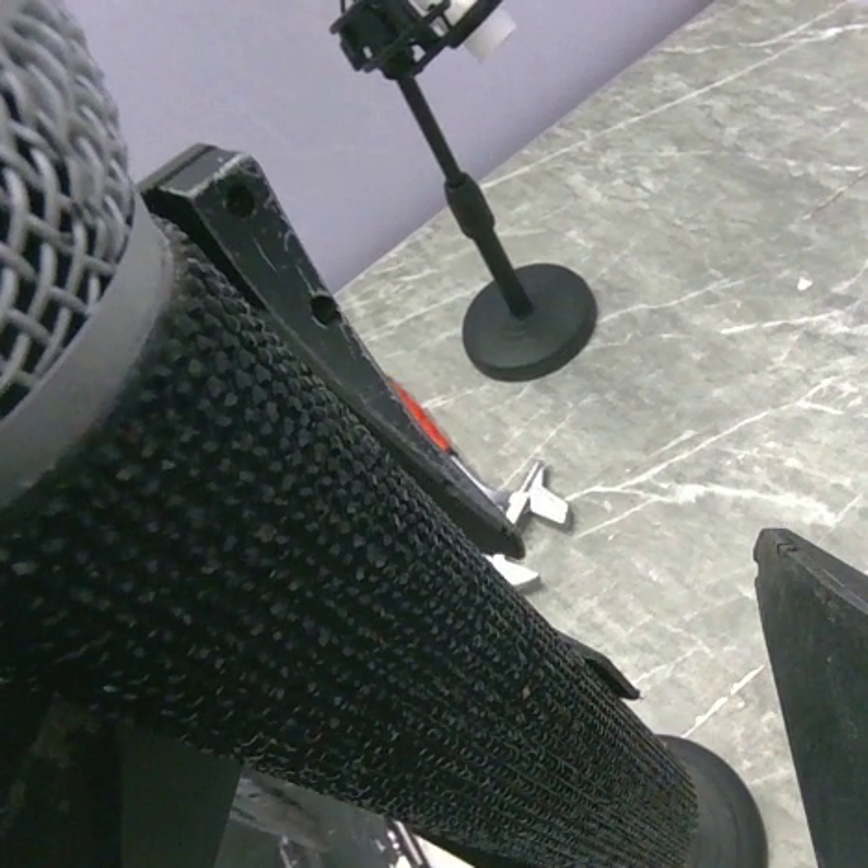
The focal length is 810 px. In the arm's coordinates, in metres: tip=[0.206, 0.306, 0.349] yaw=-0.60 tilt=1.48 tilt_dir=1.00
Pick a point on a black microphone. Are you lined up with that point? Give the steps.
Black microphone: at (78, 499)
Going straight down, the gripper lands at: (748, 828)
Offset right in the picture ≈ -0.007 m
Offset up in the picture ≈ -0.035 m (as if seen from straight overhead; perspective puts the point's pixel above the landing spot)
Picture right, in the arm's axes = (cos(yaw), sin(yaw)) = (cos(-0.60), sin(-0.60)) = (0.825, -0.565)
Picture up, in the arm's axes = (-sin(yaw), cos(yaw)) = (0.565, 0.825)
Move = offset right × picture right + offset up × picture up = -0.007 × (0.825, -0.565) + (-0.035) × (0.565, 0.825) = (-0.026, -0.025) m
Target = tip + move = (0.206, 0.306) + (-0.026, -0.025) = (0.180, 0.281) m
Length of the move = √((-0.026)² + (-0.025)²) = 0.036 m
Lined up (within 0.02 m)? 0.036 ≥ 0.02, so no
